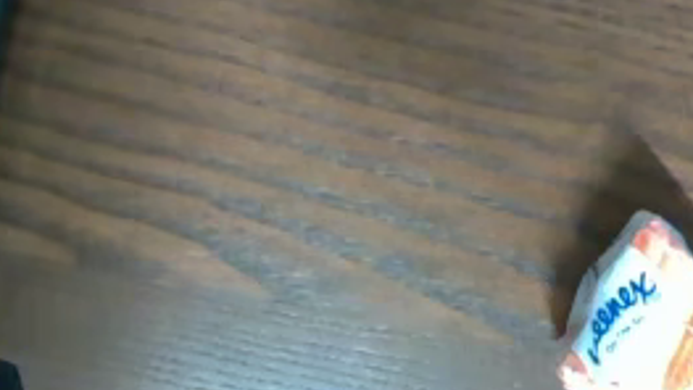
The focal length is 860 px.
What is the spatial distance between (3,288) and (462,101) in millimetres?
149

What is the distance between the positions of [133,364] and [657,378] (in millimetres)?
152

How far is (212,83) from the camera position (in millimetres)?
267

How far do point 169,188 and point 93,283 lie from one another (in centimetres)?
3.6

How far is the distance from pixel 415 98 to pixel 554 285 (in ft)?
0.232

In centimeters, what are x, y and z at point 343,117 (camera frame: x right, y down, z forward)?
(0.0, -2.4, 26.3)

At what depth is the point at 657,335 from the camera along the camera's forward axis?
0.214 m

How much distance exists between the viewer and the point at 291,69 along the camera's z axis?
0.265 meters

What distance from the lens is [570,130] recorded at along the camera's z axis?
0.842 ft

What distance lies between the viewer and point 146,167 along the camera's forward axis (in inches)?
10.58

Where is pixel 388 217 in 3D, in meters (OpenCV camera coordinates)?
(0.013, 0.006, 0.262)

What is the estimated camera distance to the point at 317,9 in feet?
0.865

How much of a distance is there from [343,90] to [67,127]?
0.085 meters

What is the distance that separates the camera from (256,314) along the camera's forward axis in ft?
0.872

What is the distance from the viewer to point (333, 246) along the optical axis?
10.37 inches

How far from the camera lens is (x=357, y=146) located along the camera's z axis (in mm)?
263

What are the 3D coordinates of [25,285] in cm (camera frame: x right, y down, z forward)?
(-9.5, 2.6, 27.2)

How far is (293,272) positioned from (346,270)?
1.6cm
